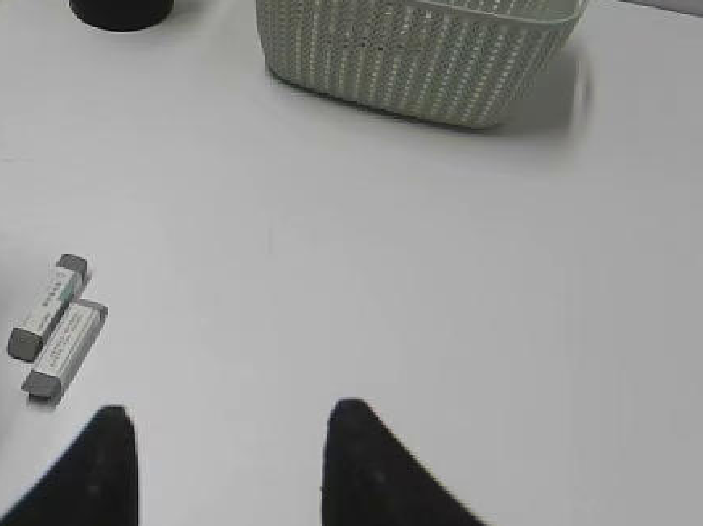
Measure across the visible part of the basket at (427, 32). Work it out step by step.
Physical span ~ 17.7 cm
Opposite edges: (261, 36), (568, 36)
Span in pixels = 568 - 261 = 307 px
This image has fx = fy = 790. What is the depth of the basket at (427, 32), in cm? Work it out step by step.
Distance from the camera = focal length * physical span / span in pixels = 790 * 17.7 / 307 = 45.5 cm
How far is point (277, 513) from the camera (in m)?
0.334
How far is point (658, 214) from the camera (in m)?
0.454
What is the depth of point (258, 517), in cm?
33.3
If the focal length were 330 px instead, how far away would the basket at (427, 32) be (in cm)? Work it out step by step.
Distance from the camera = focal length * physical span / span in pixels = 330 * 17.7 / 307 = 19.0 cm
